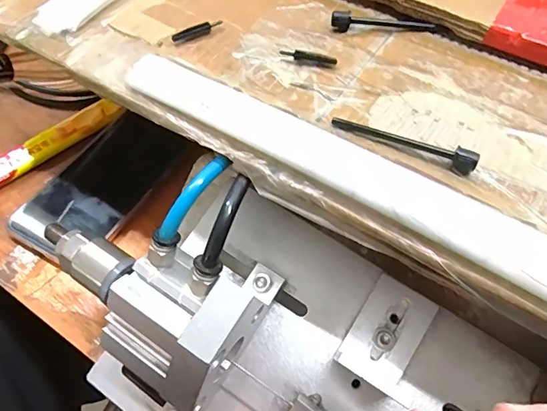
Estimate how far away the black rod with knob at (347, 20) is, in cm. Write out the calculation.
Edge pixels: (330, 21), (433, 30)
True span: about 6.5 cm
Span in the image = sqrt((433 - 330)^2 + (30 - 21)^2) = 103 px
Focal length: about 440 px
Depth = focal length * true span / span in the image = 440 * 6.5 / 103 = 27.8 cm
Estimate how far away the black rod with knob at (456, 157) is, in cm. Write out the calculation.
Edge pixels: (333, 117), (475, 168)
True span: about 7.7 cm
Span in the image = sqrt((475 - 333)^2 + (168 - 117)^2) = 151 px
Depth = focal length * true span / span in the image = 440 * 7.7 / 151 = 22.4 cm
